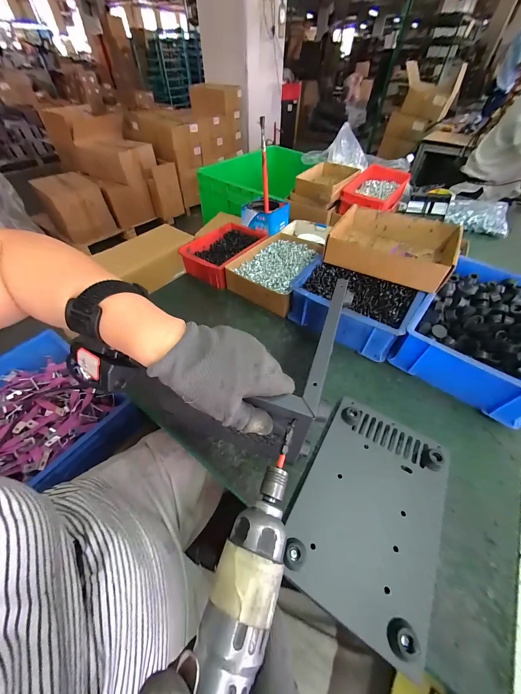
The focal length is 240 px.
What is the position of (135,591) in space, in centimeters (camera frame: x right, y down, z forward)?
(-13.5, 26.5, 26.5)

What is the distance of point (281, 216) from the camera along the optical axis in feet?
2.074

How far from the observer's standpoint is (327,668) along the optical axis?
0.331 metres

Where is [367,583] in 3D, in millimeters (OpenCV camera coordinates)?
(106, 234, 242)

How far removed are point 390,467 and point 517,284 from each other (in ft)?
1.514

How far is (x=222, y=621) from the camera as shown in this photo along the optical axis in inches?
5.44

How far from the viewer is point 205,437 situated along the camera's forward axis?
0.347 metres

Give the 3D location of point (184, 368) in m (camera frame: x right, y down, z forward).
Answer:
(-0.061, 0.017, 0.195)

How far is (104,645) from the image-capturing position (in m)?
0.225

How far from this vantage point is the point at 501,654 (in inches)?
9.00

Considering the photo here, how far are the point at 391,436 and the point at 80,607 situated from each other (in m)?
0.375

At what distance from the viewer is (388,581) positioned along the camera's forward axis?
246 millimetres

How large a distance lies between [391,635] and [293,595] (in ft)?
0.866

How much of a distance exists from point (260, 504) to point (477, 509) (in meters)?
0.309

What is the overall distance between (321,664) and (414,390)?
1.337 ft

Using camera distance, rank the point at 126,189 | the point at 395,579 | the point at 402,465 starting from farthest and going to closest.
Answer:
the point at 126,189, the point at 402,465, the point at 395,579

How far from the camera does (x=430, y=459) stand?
314mm

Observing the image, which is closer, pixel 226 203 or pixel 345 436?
pixel 345 436

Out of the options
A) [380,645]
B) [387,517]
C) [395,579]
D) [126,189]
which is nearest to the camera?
[380,645]

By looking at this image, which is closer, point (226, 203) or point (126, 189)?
point (226, 203)

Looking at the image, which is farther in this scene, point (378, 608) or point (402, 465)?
point (402, 465)

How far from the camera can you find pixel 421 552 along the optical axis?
263mm

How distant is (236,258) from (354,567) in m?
0.534
